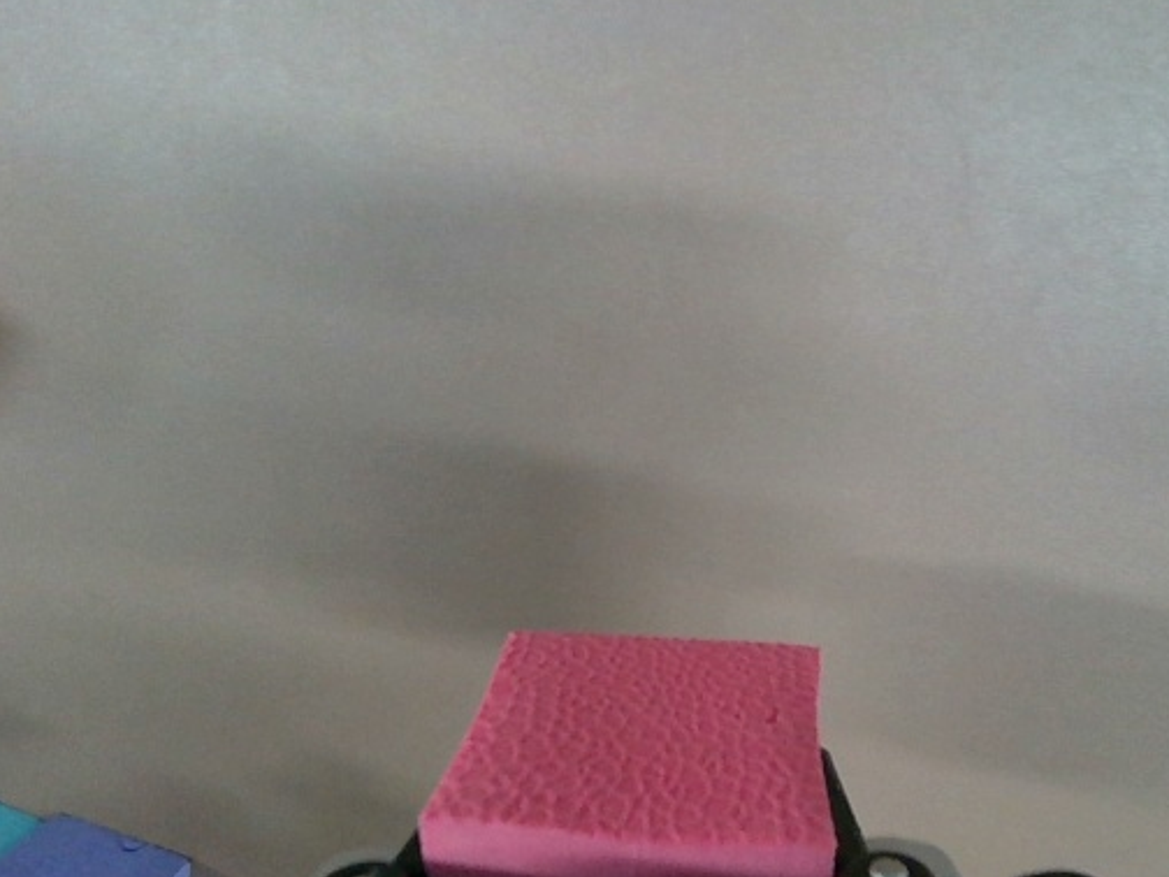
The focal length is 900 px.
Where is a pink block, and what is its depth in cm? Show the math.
Location: (627, 838)
Edge pixels: (420, 822), (831, 822)
Apparent size = 831 - 420 = 411 px
Real size ≈ 5.5 cm
Distance = focal length · real size / apparent size = 900 · 5.5 / 411 = 12.0 cm
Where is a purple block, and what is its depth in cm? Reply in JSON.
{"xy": [70, 873], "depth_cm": 33.6}
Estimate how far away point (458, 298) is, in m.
0.282
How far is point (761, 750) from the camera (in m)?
0.135
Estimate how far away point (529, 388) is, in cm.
28.8
